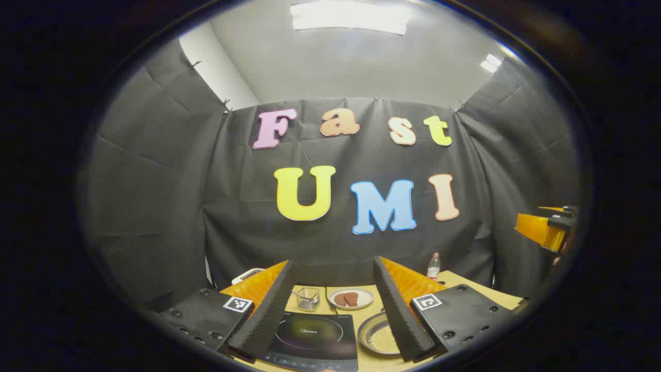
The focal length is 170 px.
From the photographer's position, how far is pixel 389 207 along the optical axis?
0.86 meters

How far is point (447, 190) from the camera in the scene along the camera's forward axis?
849mm

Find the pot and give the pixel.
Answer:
(378,335)

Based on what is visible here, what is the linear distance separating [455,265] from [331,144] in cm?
121.4

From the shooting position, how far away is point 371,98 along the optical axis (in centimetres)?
112.8

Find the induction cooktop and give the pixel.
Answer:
(316, 341)

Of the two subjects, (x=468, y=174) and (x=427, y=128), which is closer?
(x=468, y=174)

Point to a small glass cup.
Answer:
(308,298)

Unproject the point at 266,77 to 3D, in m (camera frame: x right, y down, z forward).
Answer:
(-1.056, -2.091, 1.978)

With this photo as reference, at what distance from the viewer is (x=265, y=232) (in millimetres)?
840

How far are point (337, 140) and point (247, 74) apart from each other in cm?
245.7

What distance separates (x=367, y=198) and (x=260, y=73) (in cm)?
276.4

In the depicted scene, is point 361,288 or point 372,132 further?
point 372,132

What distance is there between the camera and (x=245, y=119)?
1.09 meters

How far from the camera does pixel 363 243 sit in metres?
0.83

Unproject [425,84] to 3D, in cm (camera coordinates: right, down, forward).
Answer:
(138.9, -173.0, 165.6)

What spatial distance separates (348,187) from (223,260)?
93.4 centimetres

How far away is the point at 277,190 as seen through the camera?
0.90 metres

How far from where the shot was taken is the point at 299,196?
89.5 cm

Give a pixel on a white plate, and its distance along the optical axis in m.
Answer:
(350, 298), 0.613 m
